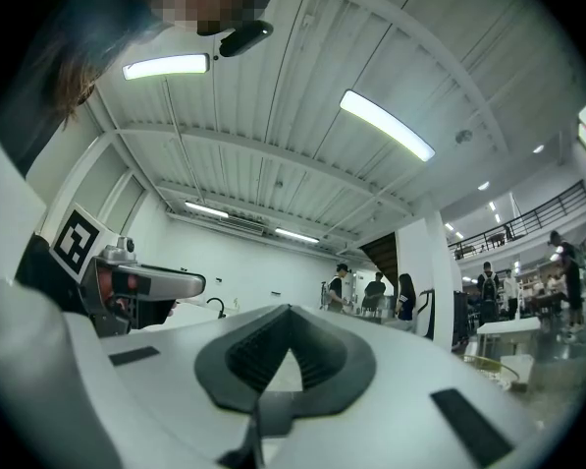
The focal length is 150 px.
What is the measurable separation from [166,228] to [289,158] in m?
4.42

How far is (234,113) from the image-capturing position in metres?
1.46

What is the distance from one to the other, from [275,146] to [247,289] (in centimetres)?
374.7

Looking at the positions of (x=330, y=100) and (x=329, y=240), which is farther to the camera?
(x=329, y=240)

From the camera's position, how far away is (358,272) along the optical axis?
4421 millimetres

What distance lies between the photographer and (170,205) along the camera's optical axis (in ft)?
11.44

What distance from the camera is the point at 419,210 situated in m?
2.15

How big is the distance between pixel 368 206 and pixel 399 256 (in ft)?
3.86

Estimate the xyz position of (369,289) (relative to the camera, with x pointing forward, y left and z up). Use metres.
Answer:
(3.665, -2.101, -1.511)

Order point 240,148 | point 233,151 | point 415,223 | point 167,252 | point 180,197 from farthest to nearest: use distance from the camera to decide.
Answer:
point 167,252 > point 180,197 > point 415,223 > point 233,151 > point 240,148

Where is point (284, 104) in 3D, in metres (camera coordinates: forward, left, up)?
(1.335, 0.099, 1.437)

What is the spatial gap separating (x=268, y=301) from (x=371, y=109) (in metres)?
4.63

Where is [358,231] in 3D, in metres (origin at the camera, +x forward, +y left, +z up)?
(3.599, -1.679, 0.076)

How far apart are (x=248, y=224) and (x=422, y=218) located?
4.08m

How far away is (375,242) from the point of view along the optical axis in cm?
351.9

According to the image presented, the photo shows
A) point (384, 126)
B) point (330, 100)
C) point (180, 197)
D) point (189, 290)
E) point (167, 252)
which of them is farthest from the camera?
point (167, 252)

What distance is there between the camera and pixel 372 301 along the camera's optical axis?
3445 millimetres

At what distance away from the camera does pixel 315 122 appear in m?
1.48

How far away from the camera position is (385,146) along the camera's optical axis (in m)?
1.54

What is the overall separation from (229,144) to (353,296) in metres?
4.87

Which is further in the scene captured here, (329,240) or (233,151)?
(329,240)

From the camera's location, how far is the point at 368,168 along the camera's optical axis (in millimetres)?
1916

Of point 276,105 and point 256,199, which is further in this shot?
point 256,199
